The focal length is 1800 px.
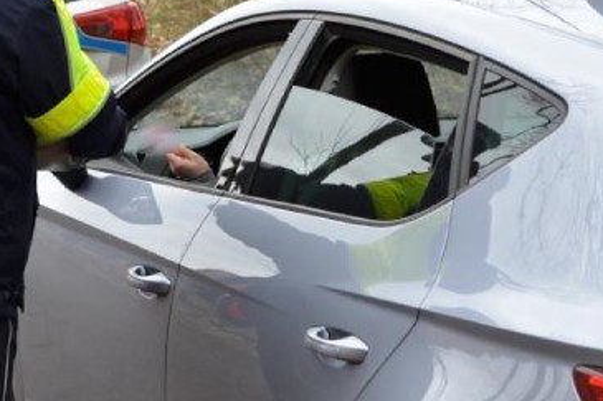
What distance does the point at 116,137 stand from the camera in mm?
3866

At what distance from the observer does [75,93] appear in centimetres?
376

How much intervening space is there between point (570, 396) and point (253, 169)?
4.46 ft

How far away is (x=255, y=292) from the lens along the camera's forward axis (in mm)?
3748

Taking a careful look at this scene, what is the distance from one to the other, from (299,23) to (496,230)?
1.12 meters

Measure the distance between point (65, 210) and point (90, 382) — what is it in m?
0.47

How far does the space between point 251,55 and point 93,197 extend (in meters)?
0.56

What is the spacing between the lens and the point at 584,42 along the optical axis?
3.35 meters

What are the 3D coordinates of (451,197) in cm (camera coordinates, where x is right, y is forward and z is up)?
(28, 336, 1)

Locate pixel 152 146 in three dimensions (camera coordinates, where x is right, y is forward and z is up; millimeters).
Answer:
(-389, 4702, 143)

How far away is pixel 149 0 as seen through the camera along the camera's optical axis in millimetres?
18248

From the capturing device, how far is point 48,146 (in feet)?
12.6

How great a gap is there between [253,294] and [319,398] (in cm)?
36

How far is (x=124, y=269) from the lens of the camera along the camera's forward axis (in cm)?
430

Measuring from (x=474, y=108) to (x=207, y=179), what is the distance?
3.23 ft

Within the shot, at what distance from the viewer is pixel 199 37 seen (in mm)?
4555

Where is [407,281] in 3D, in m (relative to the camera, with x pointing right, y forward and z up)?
(0.19, 3.32, -0.15)

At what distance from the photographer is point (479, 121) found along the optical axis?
11.3 ft
